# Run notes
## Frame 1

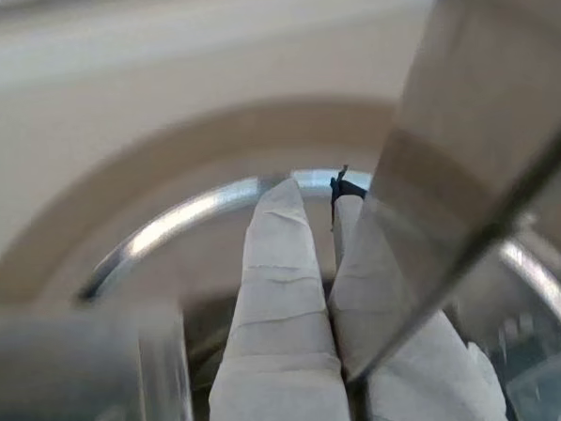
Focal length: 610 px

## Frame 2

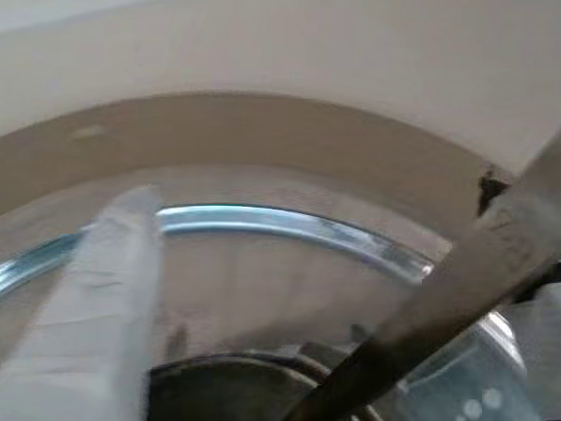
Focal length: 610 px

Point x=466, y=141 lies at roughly 0.198 m from the camera.
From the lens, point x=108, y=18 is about 0.203 m away.
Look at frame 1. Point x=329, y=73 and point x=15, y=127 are 0.146 m apart.
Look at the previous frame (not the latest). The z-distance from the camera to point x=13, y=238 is 0.254 m.
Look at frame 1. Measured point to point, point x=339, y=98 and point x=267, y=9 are 0.052 m apart.
